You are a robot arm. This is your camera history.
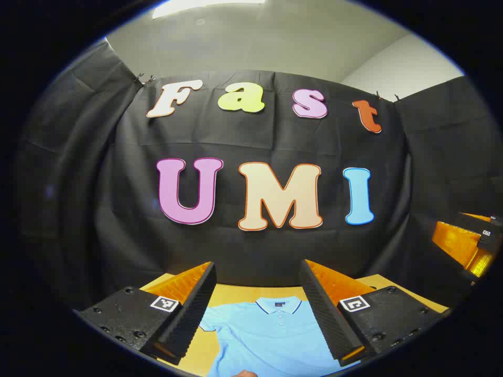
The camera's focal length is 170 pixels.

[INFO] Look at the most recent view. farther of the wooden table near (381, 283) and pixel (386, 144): Pixel (386, 144).
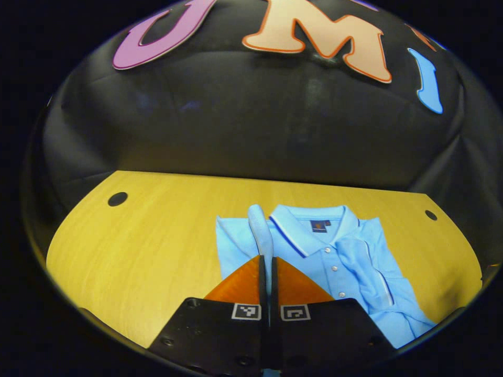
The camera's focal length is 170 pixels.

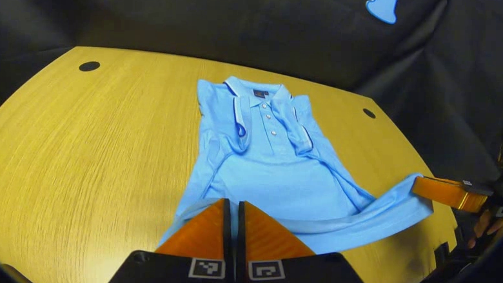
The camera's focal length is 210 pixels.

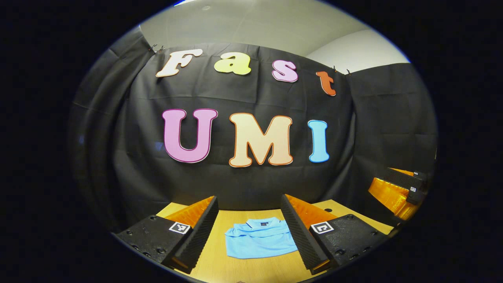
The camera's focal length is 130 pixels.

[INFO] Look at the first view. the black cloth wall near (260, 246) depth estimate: 61.2 cm.
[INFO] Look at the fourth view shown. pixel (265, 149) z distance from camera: 62.3 cm.
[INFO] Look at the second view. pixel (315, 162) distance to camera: 33.5 cm.
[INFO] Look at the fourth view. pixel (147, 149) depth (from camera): 52.5 cm.
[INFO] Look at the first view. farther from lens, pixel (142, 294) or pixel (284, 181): Pixel (284, 181).
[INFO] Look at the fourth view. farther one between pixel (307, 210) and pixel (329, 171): Pixel (329, 171).
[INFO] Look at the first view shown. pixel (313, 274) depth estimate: 11.1 cm.
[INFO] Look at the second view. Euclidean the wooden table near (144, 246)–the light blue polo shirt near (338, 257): 26.7 cm.
